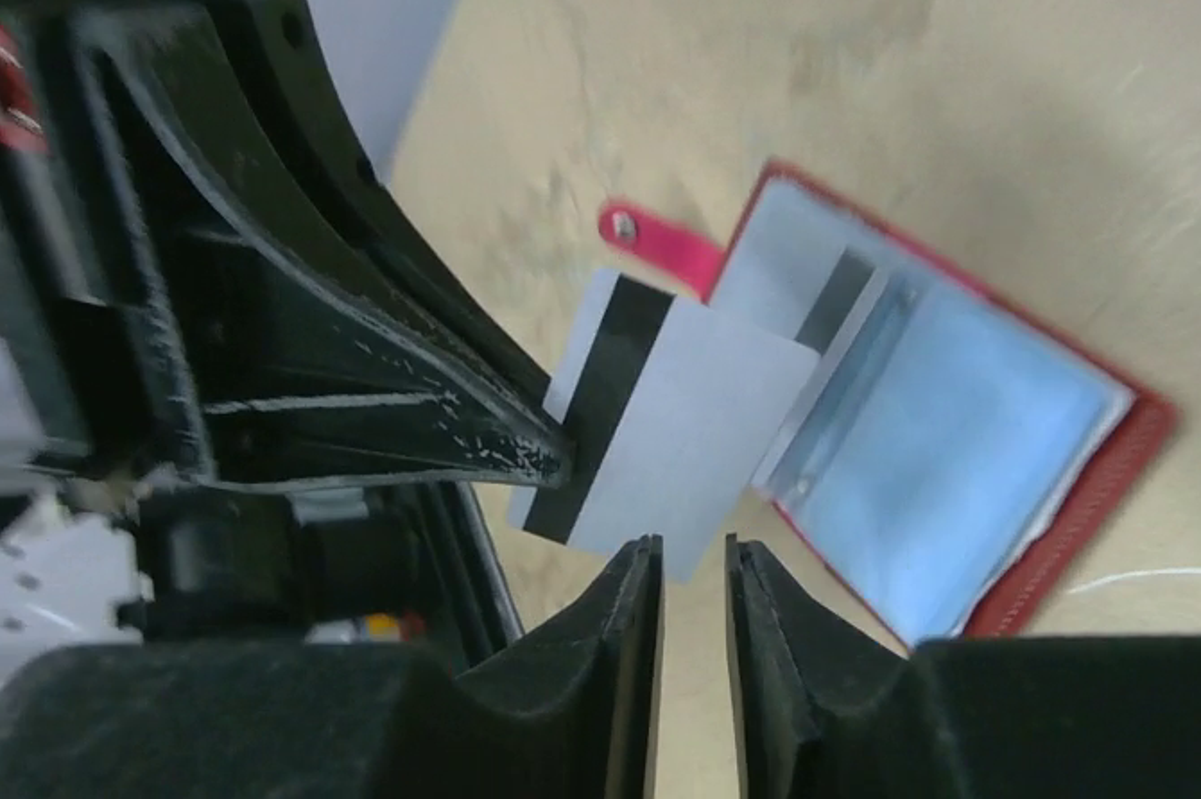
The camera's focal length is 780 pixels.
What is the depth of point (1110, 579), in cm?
19.8
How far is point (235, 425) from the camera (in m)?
0.17
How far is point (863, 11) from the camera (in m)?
0.26
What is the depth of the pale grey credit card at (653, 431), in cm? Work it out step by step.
Real size ≈ 5.2 cm
Edge pixels: (549, 392), (753, 470)
Size in the image = √((753 - 549)² + (470 - 392)²) = 218 px
Depth = focal length · real size / size in the image = 780 · 5.2 / 218 = 18.6 cm
